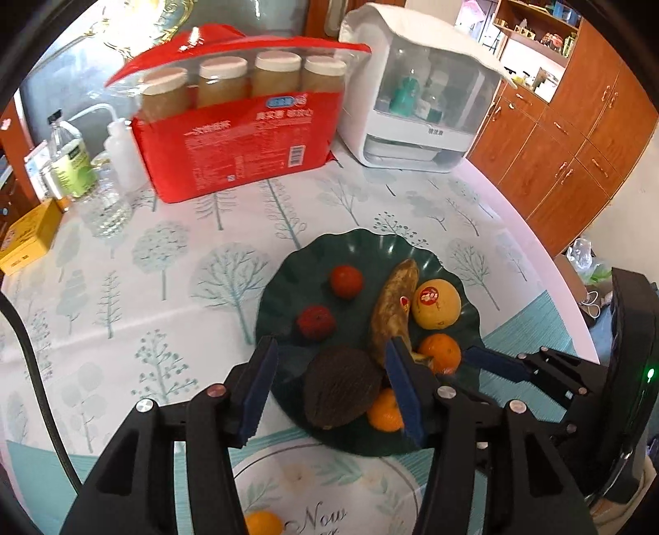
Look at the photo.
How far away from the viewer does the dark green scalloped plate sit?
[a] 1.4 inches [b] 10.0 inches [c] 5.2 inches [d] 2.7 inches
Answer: [b]
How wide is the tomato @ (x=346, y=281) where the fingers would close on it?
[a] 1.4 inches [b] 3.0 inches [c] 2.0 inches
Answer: [a]
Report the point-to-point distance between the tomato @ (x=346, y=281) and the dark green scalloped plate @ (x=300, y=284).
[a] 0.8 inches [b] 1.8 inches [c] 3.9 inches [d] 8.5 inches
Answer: [b]
